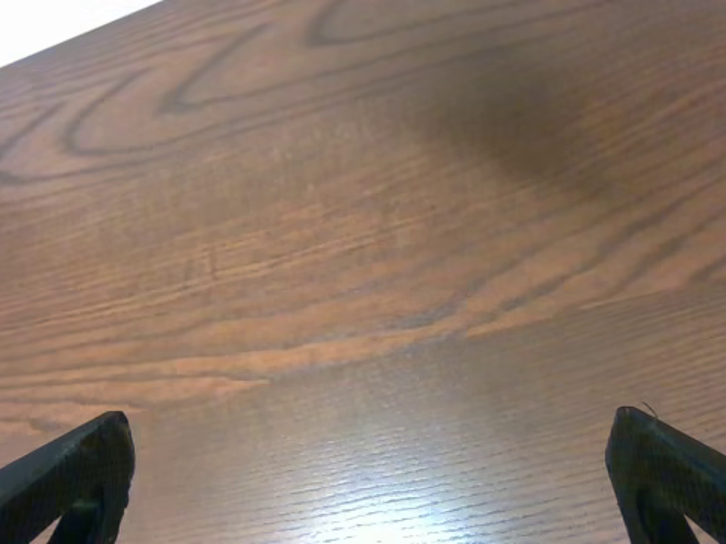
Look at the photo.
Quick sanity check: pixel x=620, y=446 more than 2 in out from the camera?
yes
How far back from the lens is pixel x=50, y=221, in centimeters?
42.6 cm
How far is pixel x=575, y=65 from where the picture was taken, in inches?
13.2 in
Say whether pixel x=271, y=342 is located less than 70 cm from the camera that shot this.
yes
